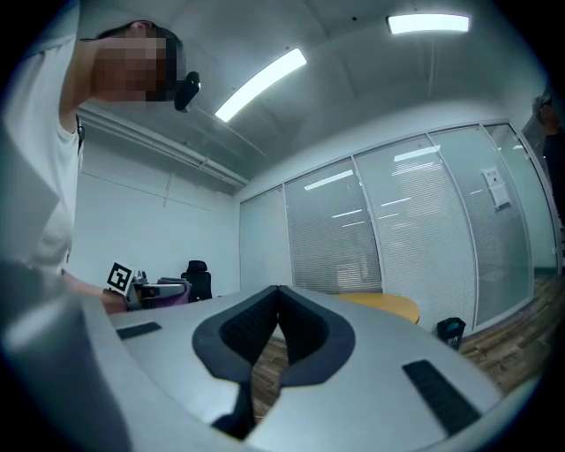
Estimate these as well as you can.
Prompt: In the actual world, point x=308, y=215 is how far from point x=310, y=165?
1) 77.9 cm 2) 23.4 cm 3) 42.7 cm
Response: 1

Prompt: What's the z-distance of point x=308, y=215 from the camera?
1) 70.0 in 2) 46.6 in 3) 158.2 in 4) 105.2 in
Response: 1

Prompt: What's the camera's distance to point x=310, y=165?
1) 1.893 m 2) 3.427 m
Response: 1

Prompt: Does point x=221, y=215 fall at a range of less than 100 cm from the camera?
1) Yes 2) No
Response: 2

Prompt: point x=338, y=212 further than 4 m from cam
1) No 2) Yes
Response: 1

